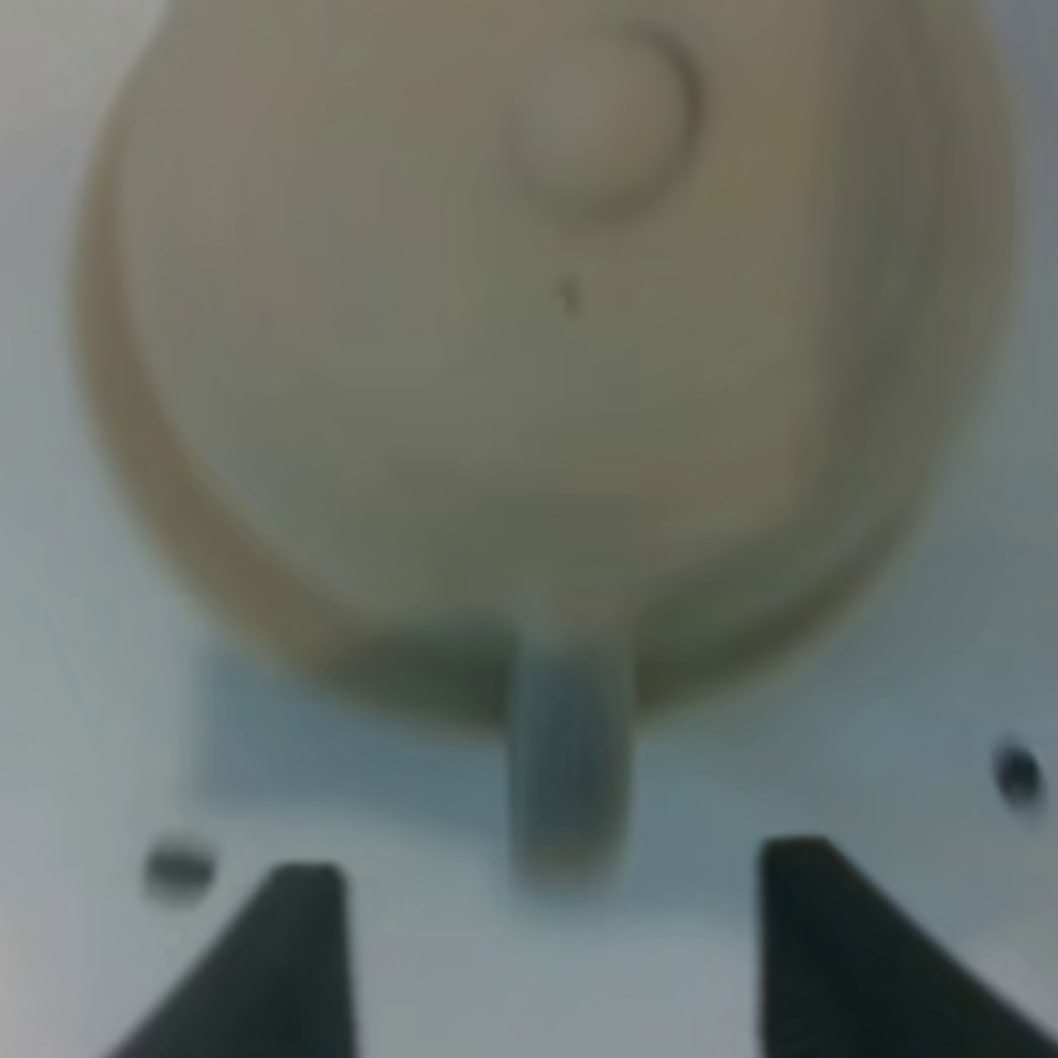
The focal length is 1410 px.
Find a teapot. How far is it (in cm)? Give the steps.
Location: (552, 347)
Endpoints: (108, 441), (945, 441)
Apparent span = 945 − 108 = 837 px
Actual span ≈ 11.6 cm
Distance from the camera = focal length × actual span ÷ apparent span = 1410 × 11.6 ÷ 837 = 19.5 cm
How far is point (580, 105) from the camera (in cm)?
19.7
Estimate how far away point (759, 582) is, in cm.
20.0
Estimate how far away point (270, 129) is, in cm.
19.4
